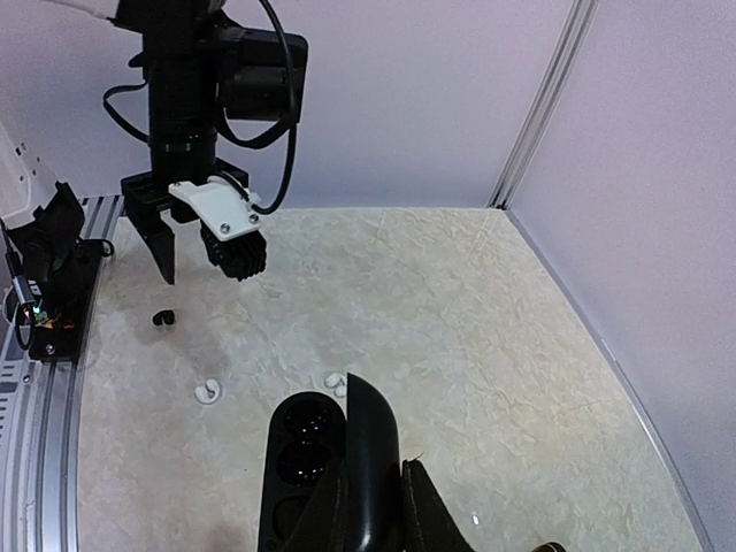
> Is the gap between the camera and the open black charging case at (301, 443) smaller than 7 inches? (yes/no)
Yes.
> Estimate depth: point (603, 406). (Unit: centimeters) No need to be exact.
Approx. 46 centimeters.
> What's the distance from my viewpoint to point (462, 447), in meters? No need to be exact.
Approx. 0.39 meters.
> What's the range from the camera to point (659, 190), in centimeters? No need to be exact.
Approx. 45 centimeters.
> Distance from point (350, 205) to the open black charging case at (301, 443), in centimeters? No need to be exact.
Approx. 65 centimeters.
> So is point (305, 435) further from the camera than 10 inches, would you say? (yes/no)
No.
